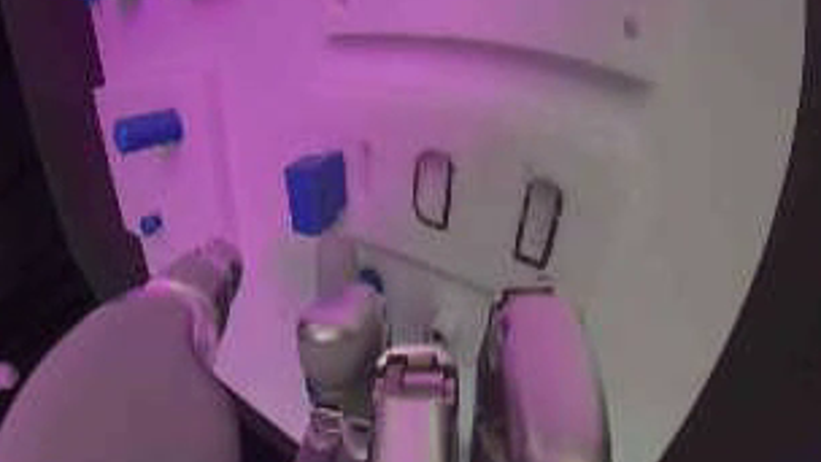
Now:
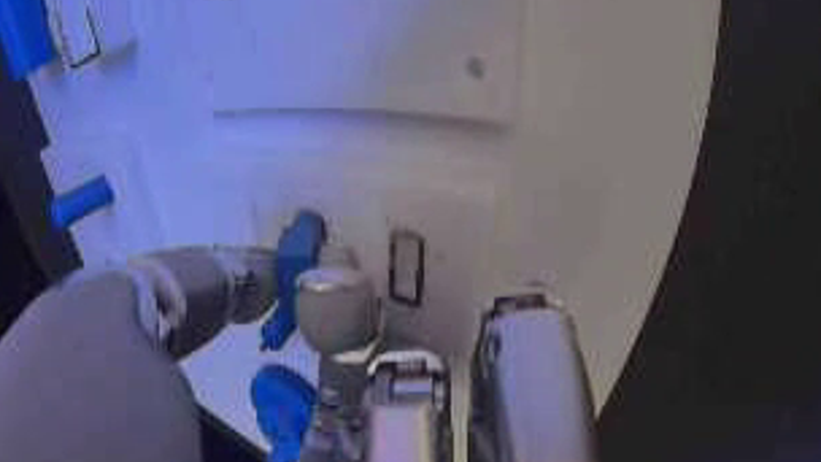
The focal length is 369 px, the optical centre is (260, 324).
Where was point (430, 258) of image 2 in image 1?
[567, 212]
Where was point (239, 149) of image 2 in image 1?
[356, 83]
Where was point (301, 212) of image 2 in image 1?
[424, 152]
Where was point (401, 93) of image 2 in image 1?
[558, 37]
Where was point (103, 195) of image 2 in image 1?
[171, 129]
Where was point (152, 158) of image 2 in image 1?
[238, 92]
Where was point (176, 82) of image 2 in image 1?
[289, 7]
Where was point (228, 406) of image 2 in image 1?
[264, 395]
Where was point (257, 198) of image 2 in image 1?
[372, 137]
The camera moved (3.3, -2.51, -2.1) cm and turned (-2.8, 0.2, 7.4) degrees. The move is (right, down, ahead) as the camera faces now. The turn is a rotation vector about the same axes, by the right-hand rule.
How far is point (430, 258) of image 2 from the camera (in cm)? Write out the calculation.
Same point in image 1: (567, 212)
Lens distortion: too large to triangulate
Depth by eye ~ 10.3 cm
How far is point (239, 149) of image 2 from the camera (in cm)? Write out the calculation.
Same point in image 1: (356, 83)
Lens distortion: too large to triangulate
Depth by eye ~ 13.7 cm
